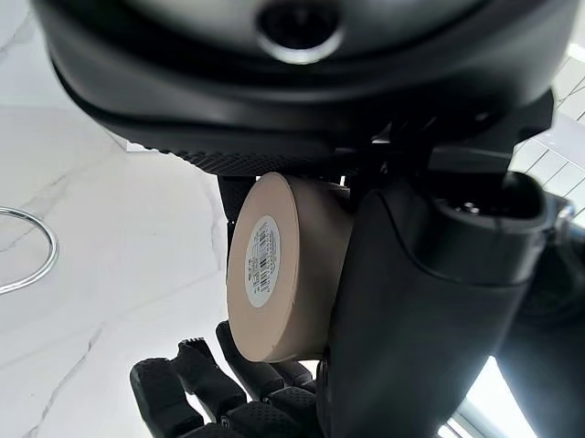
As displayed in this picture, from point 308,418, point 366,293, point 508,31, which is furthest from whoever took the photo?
point 308,418

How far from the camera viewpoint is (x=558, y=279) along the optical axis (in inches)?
2.66

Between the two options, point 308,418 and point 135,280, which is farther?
point 135,280

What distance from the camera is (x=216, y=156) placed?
82 mm

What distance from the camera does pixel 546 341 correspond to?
0.071 m

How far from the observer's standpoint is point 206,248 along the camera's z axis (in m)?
0.535

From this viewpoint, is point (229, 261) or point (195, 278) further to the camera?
point (195, 278)

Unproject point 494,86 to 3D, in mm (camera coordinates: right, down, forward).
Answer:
(32, -25, 47)

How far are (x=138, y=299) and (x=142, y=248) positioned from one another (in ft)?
0.309

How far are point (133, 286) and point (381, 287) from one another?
1.580 feet

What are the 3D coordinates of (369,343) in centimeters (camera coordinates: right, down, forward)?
(1.5, 2.8, 6.6)

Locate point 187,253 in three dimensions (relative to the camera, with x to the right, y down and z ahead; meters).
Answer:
(-0.219, 0.045, 0.512)

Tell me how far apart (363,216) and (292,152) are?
0.023 metres

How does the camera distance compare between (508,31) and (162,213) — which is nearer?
(508,31)

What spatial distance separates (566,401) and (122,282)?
0.510 meters

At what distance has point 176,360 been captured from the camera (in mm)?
137

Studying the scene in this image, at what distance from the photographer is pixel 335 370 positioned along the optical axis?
0.076 m

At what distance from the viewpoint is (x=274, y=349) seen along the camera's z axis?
0.081m

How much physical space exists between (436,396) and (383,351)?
0.019 m

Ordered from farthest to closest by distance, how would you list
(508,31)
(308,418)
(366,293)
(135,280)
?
(135,280), (308,418), (366,293), (508,31)

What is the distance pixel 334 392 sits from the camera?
0.254 feet

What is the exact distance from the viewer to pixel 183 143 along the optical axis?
6.2 centimetres

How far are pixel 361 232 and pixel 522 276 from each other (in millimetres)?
33
